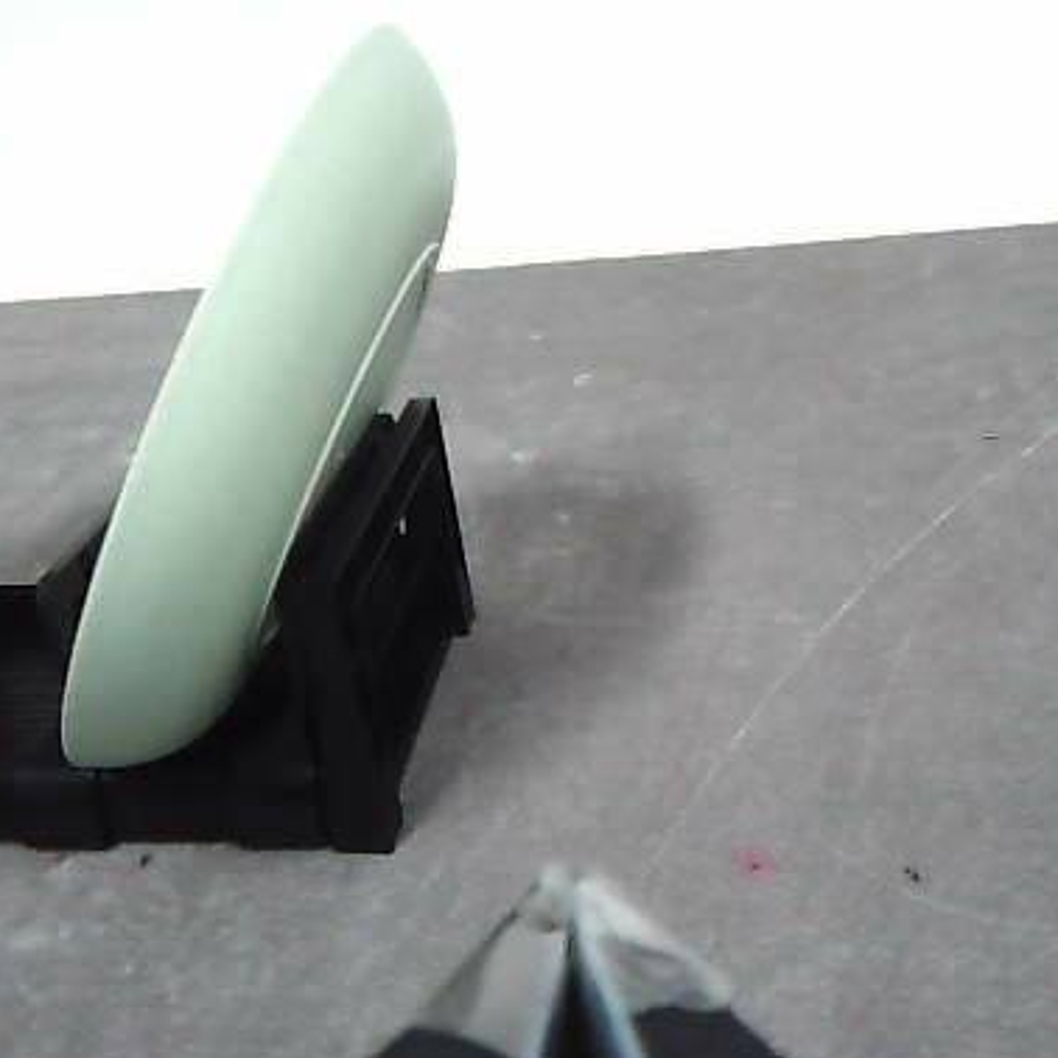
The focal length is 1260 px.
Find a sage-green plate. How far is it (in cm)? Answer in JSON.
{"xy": [292, 348], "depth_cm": 24.2}
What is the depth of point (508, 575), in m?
0.442
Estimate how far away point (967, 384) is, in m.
0.535
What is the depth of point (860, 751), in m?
0.339
